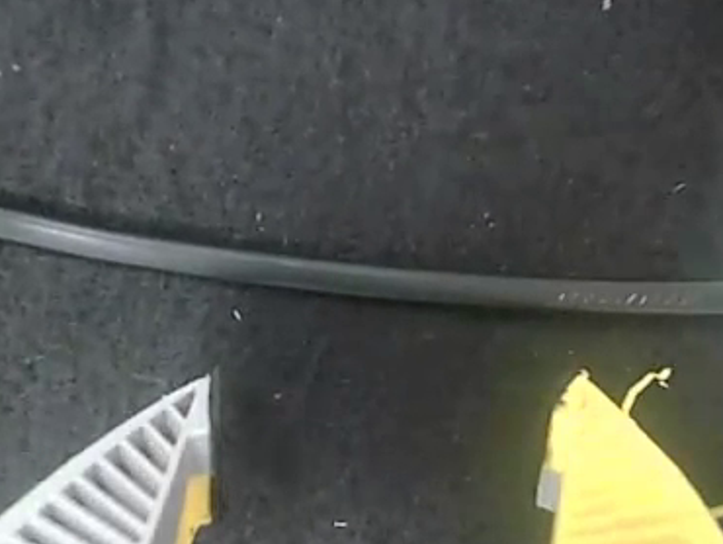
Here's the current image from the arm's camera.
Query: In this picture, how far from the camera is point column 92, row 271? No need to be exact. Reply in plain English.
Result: Point column 92, row 271 is at a depth of 0.13 metres.
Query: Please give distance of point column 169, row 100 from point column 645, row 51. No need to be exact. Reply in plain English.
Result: The segment joining point column 169, row 100 and point column 645, row 51 has a length of 0.07 metres.
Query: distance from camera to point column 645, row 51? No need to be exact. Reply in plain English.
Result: The camera sees point column 645, row 51 at a depth of 0.13 metres.
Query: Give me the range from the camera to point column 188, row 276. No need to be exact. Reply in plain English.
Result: The distance from the camera to point column 188, row 276 is 0.13 metres.
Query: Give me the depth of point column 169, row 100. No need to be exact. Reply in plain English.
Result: The camera depth at point column 169, row 100 is 0.12 metres.
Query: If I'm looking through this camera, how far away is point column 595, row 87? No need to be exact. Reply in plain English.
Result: The camera depth at point column 595, row 87 is 0.13 metres.
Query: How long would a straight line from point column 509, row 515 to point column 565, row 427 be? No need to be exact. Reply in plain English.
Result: The actual distance between point column 509, row 515 and point column 565, row 427 is close to 0.03 metres.
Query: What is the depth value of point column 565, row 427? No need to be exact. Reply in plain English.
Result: In this image, the depth of point column 565, row 427 is roughly 0.11 metres.
